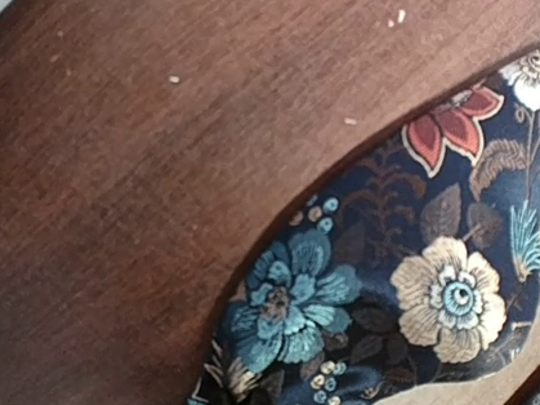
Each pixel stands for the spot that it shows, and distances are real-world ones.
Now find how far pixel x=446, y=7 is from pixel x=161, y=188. approx. 8.1 cm
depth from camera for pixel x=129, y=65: approx. 8.9 cm
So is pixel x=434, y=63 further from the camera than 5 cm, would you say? yes
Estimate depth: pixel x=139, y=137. approx. 9.1 cm
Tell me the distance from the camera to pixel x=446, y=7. approx. 9.4 cm
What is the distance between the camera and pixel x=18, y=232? approx. 9.1 cm
